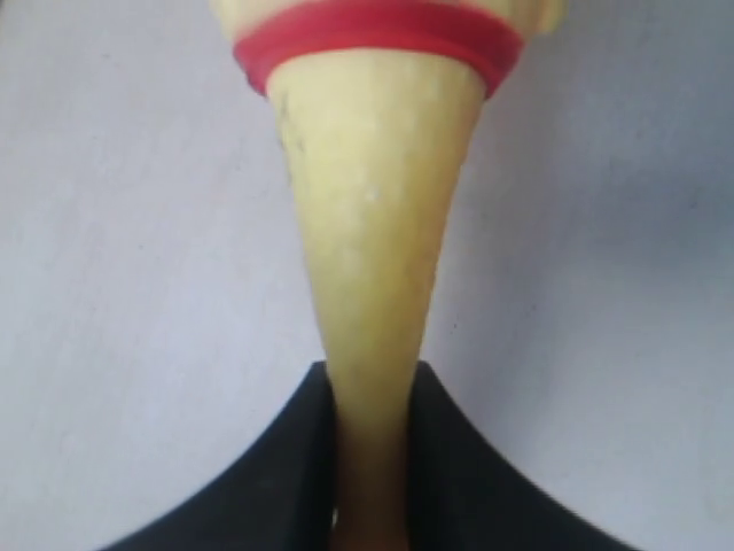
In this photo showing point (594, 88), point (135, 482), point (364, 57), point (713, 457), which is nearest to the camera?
point (364, 57)

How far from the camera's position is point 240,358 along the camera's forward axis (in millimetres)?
201

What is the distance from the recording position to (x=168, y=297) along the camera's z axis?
0.212 meters

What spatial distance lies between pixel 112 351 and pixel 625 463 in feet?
0.589

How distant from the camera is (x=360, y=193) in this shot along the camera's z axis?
88mm

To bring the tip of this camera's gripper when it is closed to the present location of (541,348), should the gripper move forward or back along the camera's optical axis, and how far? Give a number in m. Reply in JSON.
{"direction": "forward", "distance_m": 0.054}

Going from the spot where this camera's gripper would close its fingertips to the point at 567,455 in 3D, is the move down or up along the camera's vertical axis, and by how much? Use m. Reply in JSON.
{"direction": "down", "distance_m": 0.029}

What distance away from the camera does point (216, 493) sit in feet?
0.231

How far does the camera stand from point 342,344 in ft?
0.312

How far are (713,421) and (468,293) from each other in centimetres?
7.6

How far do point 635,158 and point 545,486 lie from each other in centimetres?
10.2

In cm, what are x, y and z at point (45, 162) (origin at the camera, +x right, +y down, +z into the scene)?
(-13.2, -3.6, 23.6)

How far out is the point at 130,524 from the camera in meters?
0.205

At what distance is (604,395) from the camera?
0.548 feet

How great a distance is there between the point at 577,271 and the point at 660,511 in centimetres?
7.0

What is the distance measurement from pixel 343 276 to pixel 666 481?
127 mm

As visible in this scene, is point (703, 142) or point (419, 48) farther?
point (703, 142)

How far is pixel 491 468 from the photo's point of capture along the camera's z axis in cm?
7.7

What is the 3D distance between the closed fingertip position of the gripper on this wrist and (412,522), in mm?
28

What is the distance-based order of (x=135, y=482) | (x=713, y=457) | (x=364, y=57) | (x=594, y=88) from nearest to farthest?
(x=364, y=57), (x=713, y=457), (x=594, y=88), (x=135, y=482)

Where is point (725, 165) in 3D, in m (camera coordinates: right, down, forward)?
(0.104, -0.024, 0.165)

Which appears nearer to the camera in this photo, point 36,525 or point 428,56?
point 428,56

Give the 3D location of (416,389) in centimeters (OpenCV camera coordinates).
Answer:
(0.9, 2.5, 10.1)

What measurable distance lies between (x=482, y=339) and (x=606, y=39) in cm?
10.2

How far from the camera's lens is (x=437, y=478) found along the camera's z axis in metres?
0.075

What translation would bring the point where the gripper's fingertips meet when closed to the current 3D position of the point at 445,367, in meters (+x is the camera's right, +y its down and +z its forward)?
(0.024, 0.006, 0.061)
